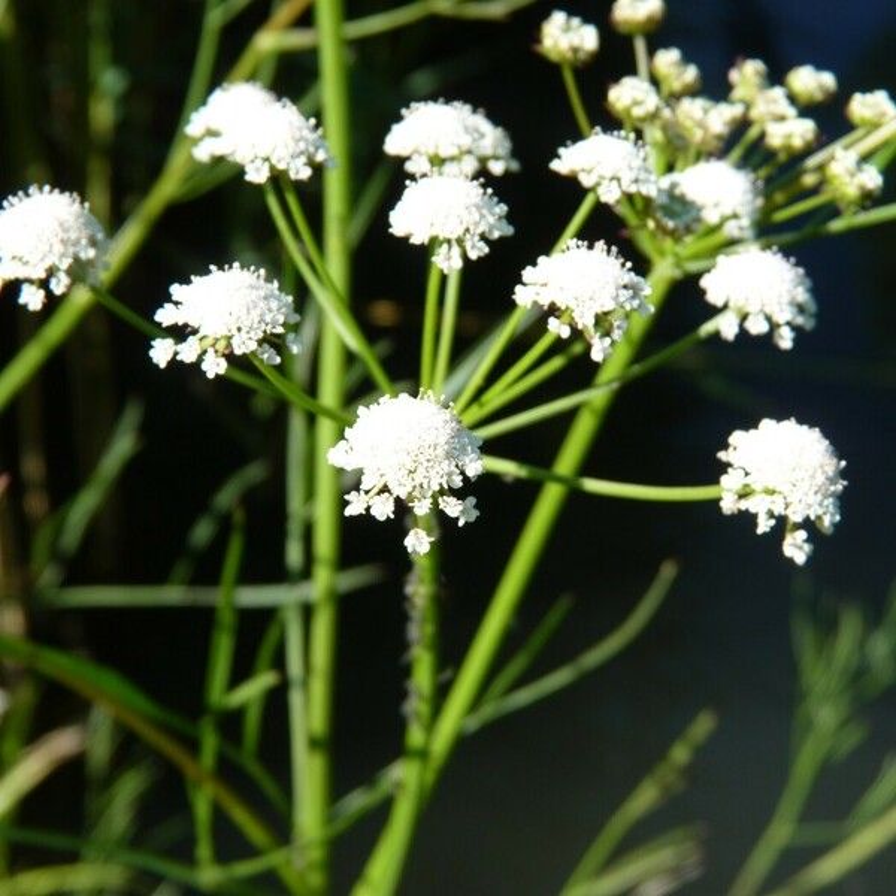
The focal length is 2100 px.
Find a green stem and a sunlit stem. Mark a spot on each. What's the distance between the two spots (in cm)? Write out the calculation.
Green stem: at (535, 544), depth ≈ 19.0 cm
Sunlit stem: at (430, 323), depth ≈ 17.2 cm
Difference across the image ≈ 2.1 cm
Depth difference = 19.0 - 17.2 = 1.8 cm
Total distance = √(difference across the image² + depth difference²) = √(2.1² + 1.8²) = 2.8 cm
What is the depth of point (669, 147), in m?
0.194
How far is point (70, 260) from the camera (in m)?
0.178
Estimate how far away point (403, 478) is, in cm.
16.4
